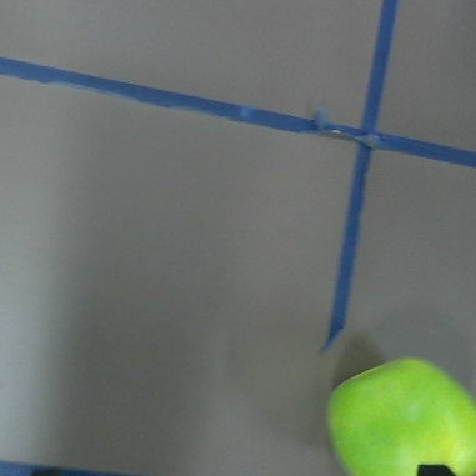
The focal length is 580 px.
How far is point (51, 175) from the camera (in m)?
0.35
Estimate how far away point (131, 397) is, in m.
0.36
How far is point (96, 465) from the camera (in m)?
0.36
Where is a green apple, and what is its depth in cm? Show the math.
Location: (400, 417)
Opposite edges: (338, 456), (474, 401)
Size in pixels = √((474 - 338)² + (456 - 401)²) = 147 px
Real size ≈ 8.5 cm
Distance = focal length · real size / size in pixels = 580 · 8.5 / 147 = 33.5 cm
